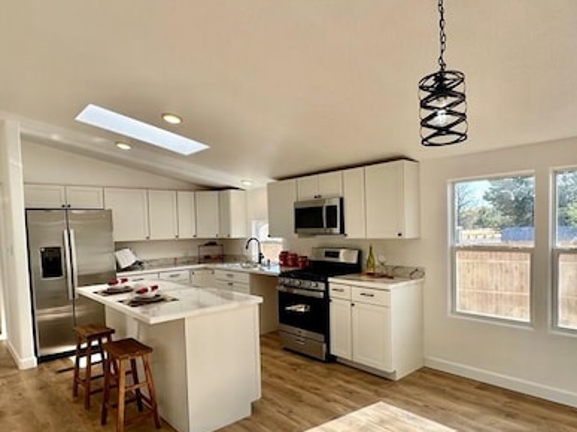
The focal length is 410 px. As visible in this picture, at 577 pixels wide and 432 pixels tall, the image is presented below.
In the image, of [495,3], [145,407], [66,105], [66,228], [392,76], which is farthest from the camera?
[66,228]

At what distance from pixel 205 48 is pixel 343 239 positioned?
2934 millimetres

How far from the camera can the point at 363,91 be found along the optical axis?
2.96 metres

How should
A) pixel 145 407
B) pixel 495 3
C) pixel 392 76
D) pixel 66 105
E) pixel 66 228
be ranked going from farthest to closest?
pixel 66 228
pixel 66 105
pixel 145 407
pixel 392 76
pixel 495 3

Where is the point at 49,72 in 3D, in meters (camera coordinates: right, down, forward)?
(-1.80, -1.07, 3.25)

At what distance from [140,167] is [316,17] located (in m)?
4.49

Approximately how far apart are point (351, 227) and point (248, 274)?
1800 millimetres

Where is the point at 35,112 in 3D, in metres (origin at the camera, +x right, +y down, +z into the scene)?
(-2.52, -1.01, 4.25)

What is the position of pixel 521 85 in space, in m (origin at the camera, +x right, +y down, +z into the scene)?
(1.44, -0.80, 2.57)

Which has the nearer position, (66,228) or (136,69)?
(136,69)

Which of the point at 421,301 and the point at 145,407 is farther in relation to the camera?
the point at 421,301

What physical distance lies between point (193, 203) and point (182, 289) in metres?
2.89

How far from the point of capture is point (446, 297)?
3.95 m

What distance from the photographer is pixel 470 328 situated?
377 centimetres

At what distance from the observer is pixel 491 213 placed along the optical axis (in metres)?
3.68

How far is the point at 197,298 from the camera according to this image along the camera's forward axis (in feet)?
10.8

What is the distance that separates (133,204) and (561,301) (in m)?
5.21

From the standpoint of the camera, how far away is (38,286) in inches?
182

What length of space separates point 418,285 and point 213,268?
3.17 m

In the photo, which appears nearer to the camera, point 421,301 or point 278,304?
point 421,301

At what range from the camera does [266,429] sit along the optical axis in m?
2.92

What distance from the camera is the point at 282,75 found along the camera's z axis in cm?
288

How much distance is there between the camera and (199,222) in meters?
6.48
